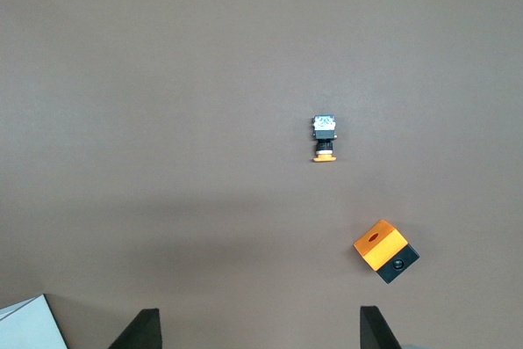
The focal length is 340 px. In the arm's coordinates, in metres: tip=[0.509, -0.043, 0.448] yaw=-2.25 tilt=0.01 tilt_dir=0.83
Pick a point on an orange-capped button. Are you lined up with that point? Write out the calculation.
Orange-capped button: pixel (325, 137)
Where the gripper would land: (277, 193)
Gap right in the image ≈ 0.081 m
Gap up in the image ≈ 0.099 m
Image right, in the arm's axes = (cos(yaw), sin(yaw)) = (cos(-2.25), sin(-2.25)) = (-0.628, -0.778)
Image up, in the arm's axes = (-sin(yaw), cos(yaw)) = (0.778, -0.628)
Move = gap right * image right + gap up * image up = 0.081 * (-0.628, -0.778) + 0.099 * (0.778, -0.628) = (0.026, -0.125) m
New position = tip + move = (0.509, -0.043) + (0.026, -0.125) = (0.535, -0.168) m
Length of the move = sqrt(0.026^2 + (-0.125)^2) = 0.128 m
Lined up (within 0.02 m)? 0.128 >= 0.02, so no
